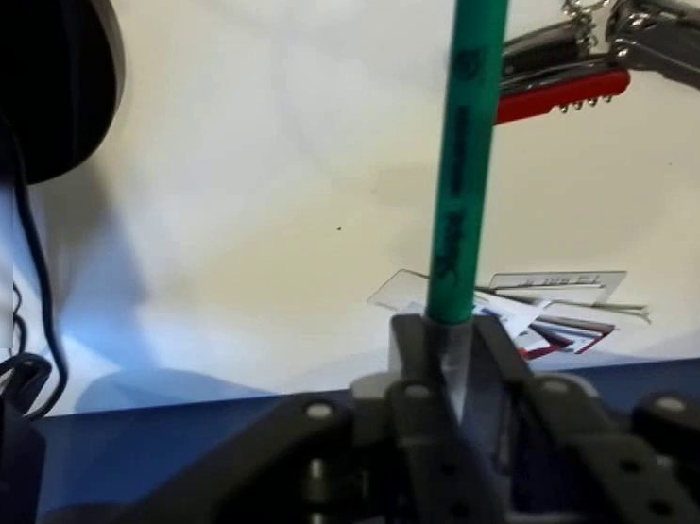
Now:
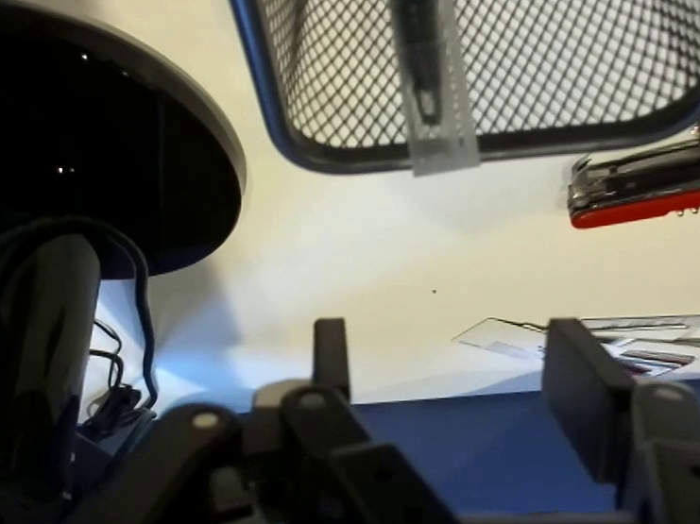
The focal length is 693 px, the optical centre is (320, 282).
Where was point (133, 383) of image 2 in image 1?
[41, 357]
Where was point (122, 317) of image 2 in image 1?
[16, 255]
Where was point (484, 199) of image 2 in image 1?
[371, 97]
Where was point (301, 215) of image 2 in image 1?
[189, 112]
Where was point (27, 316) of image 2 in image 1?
out of view
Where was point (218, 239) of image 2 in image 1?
[102, 130]
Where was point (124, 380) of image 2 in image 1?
[28, 351]
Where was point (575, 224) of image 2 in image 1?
hidden
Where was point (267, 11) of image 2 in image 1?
out of view
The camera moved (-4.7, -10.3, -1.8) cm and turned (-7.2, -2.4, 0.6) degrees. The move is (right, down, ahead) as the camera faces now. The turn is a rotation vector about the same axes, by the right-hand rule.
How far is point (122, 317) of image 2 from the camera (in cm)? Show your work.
Same point in image 1: (16, 255)
Lens distortion: small
With the camera's turn undone = (16, 255) rotated by (7.2, 2.4, -0.6) degrees = (46, 171)
Parallax in y = 171 - 317 = -146 px
Pixels from centre = 171 - 282 = -111 px
Depth = (focal length · move down - pixels from centre · move ahead) / parallax = (693 · (-10.3) - (-111) · (-1.8)) / (-146) = (-7137.9 - 199.8) / (-146) = -7337.7 / (-146) = 50.3 cm
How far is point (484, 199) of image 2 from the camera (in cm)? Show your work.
Same point in image 1: (371, 97)
Lens distortion: small
With the camera's turn undone = (371, 97) rotated by (7.2, 2.4, -0.6) degrees = (401, -2)
Parallax in y = -2 - 199 = -201 px
Pixels from centre = -2 - 282 = -284 px
Depth = (focal length · move down - pixels from centre · move ahead) / parallax = (693 · (-10.3) - (-284) · (-1.8)) / (-201) = (-7137.9 - 511.2) / (-201) = -7649.1 / (-201) = 38.1 cm
